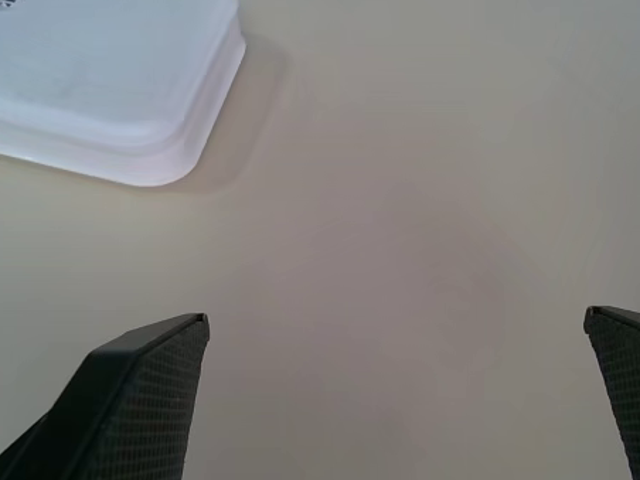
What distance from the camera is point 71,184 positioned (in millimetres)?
198

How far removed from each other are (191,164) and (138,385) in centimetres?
13.2

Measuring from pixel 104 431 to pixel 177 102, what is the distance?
133 mm

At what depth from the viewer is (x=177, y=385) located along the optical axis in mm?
86

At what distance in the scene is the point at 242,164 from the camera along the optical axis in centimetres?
20.5

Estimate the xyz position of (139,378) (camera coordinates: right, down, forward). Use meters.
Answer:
(-0.023, 0.018, 0.072)

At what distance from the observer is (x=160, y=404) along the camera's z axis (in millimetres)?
78

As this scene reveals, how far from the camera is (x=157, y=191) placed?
198mm

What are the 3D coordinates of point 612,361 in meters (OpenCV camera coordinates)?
(0.049, 0.020, 0.090)

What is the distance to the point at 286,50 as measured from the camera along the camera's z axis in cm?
23.6

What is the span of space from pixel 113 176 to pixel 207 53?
5.1cm

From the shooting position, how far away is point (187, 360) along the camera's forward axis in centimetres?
9.2

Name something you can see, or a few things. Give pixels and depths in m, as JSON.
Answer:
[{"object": "white box", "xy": [70, 58], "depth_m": 0.183}]

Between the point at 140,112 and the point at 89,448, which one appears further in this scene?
the point at 140,112

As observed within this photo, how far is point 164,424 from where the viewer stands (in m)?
0.079

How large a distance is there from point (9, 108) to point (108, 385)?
0.451ft
